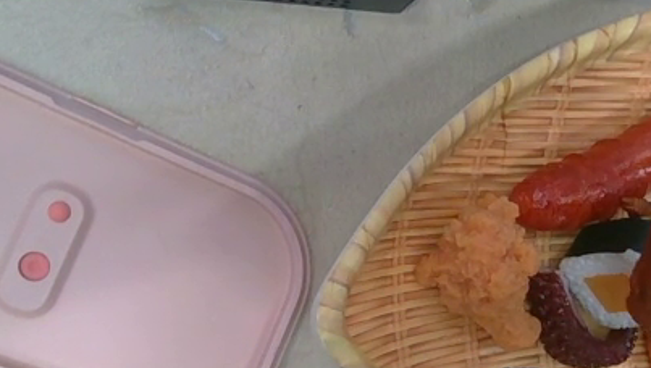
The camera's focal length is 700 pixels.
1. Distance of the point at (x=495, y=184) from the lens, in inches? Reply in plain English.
Seen from the camera, the point at (x=495, y=184) lies at a depth of 10.6 inches.
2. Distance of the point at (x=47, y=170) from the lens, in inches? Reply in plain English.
Seen from the camera, the point at (x=47, y=170) lies at a depth of 10.0 inches.
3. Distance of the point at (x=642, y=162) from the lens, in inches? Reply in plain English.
Seen from the camera, the point at (x=642, y=162) lies at a depth of 10.5 inches.
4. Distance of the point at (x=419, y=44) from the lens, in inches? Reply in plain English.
Seen from the camera, the point at (x=419, y=44) lies at a depth of 11.3 inches.
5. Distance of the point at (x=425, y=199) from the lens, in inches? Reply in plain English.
Seen from the camera, the point at (x=425, y=199) lies at a depth of 9.9 inches.
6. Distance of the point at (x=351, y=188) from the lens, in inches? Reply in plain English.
Seen from the camera, the point at (x=351, y=188) lies at a depth of 11.0 inches.
